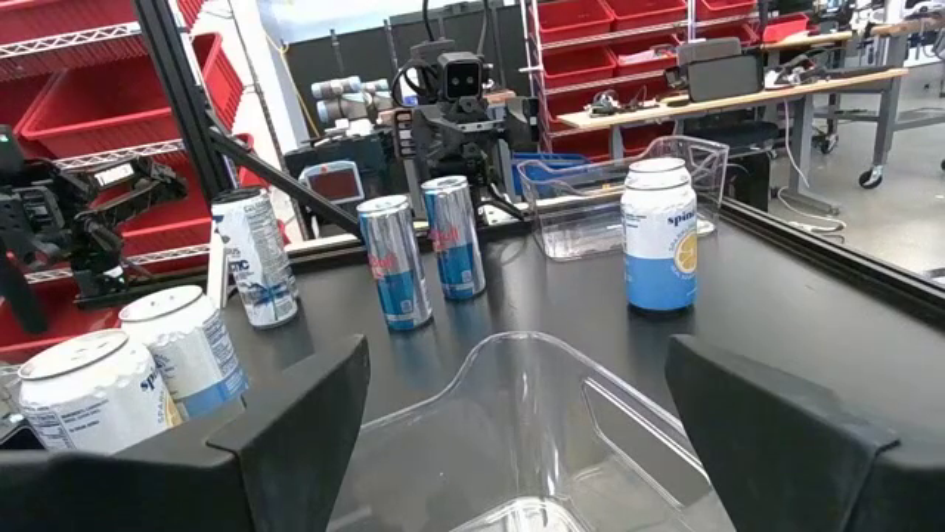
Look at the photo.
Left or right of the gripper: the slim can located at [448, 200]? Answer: Left.
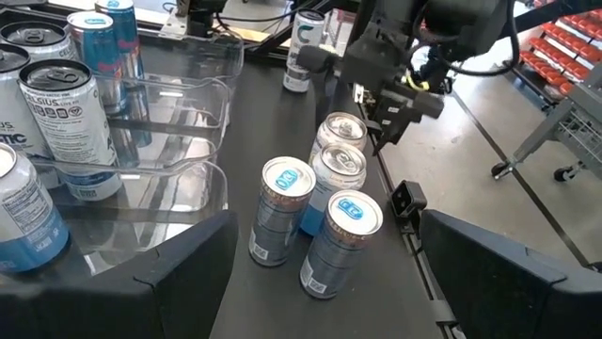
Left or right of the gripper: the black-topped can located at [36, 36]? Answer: Left.
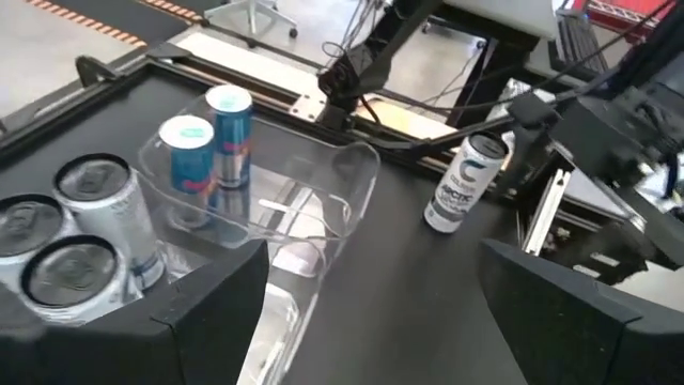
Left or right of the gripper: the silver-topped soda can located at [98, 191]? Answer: Left.
